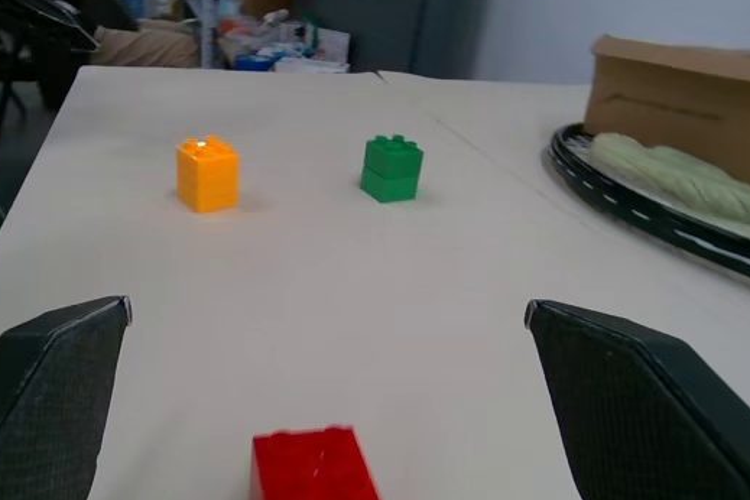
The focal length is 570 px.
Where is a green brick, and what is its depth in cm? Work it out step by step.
Location: (396, 158)
Edge pixels: (366, 156), (422, 156)
Size in the image = 422 - 366 = 56 px
Actual size ≈ 3.9 cm
Depth = focal length × actual size / size in the image = 570 × 3.9 / 56 = 39.7 cm
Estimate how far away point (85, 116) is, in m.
0.487
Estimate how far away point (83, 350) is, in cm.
8.2
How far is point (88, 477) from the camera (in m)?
0.082
